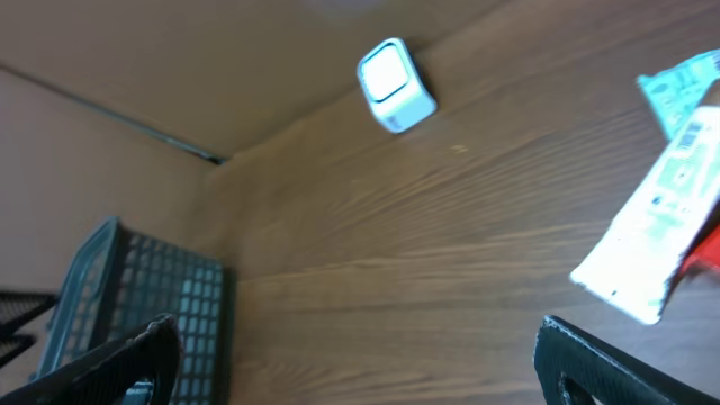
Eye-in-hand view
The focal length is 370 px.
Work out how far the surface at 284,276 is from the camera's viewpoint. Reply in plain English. About 72.2 cm from the camera.
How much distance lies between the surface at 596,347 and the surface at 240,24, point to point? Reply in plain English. They're about 73.7 cm apart.
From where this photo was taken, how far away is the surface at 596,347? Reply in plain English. About 7.3 cm.
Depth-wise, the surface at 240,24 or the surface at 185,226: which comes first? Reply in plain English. The surface at 240,24 is the nearer one.
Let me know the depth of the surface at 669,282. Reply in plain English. 31.5 cm from the camera.
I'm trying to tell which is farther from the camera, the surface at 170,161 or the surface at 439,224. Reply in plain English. The surface at 170,161 is further.
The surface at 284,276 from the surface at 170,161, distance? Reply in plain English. Approximately 68.6 cm.
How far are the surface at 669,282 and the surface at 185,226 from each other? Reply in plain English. Around 117.3 cm, point to point.
